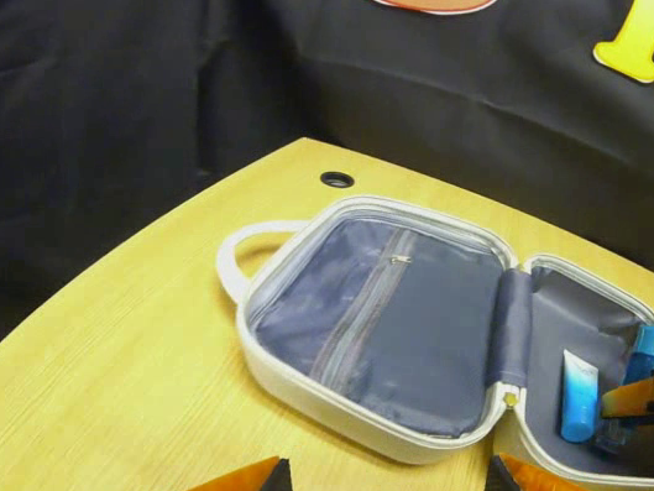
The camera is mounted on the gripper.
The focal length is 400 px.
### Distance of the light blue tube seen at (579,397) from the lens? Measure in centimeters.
27.4 centimeters

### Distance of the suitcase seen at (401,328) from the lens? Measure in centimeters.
29.9 centimeters

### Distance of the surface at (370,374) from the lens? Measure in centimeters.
26.1 centimeters

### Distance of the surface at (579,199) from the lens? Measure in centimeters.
55.8 centimeters

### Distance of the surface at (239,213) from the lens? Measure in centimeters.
47.3 centimeters

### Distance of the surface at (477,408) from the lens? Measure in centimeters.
24.0 centimeters

